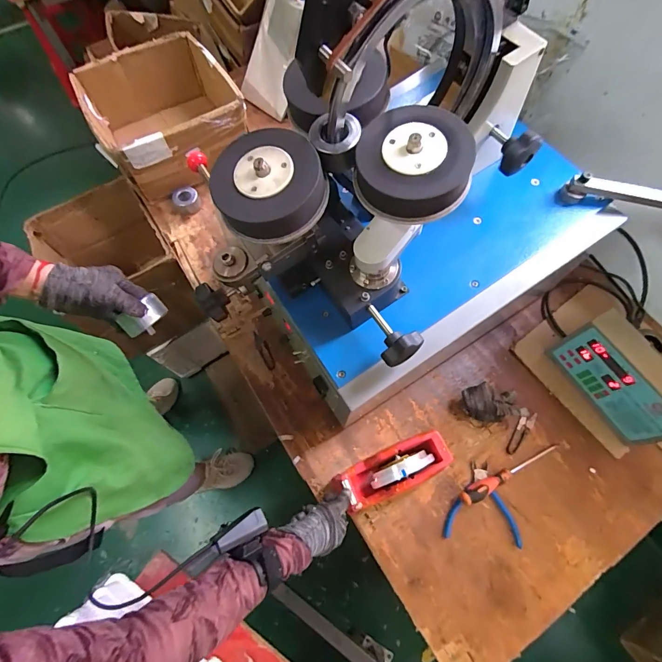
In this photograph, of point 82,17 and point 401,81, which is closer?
point 401,81

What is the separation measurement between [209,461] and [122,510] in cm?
64.5

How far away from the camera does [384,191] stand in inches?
15.60

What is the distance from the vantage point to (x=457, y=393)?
737 mm

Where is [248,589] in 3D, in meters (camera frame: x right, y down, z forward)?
(-0.094, 0.293, 0.408)

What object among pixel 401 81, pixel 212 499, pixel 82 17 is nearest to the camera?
pixel 401 81

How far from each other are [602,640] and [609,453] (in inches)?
35.10

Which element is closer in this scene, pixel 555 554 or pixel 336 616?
pixel 555 554

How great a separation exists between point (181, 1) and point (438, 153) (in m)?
1.454

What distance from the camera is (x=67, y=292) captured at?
1.443 ft

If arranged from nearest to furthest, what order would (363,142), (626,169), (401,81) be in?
(363,142), (626,169), (401,81)

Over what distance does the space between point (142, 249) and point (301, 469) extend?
0.832 meters

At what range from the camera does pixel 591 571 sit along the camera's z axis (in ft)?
1.998

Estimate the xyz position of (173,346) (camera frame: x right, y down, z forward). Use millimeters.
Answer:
(-581, 58, 1327)

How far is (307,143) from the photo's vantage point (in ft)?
1.373

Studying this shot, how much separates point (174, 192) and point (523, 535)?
1.040 metres

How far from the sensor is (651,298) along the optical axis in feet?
2.465

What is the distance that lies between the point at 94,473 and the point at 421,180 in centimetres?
56.8

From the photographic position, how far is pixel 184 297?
40.30 inches

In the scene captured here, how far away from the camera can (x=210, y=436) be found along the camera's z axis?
1.294 meters

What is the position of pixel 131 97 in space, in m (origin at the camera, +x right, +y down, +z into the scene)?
(-0.526, -0.617, 0.948)

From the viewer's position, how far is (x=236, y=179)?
0.417 metres

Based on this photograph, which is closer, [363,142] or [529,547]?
[363,142]
